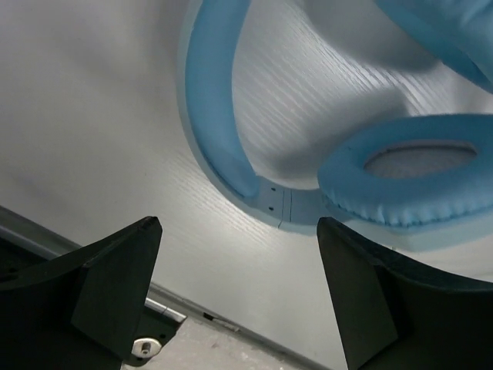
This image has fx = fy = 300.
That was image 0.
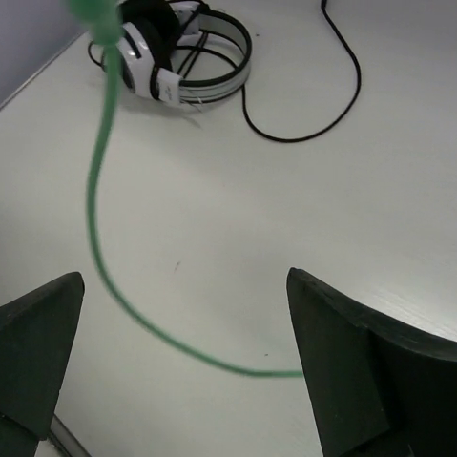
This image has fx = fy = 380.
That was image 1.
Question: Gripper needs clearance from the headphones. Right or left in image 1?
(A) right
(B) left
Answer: A

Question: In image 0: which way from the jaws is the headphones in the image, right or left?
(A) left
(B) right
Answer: B

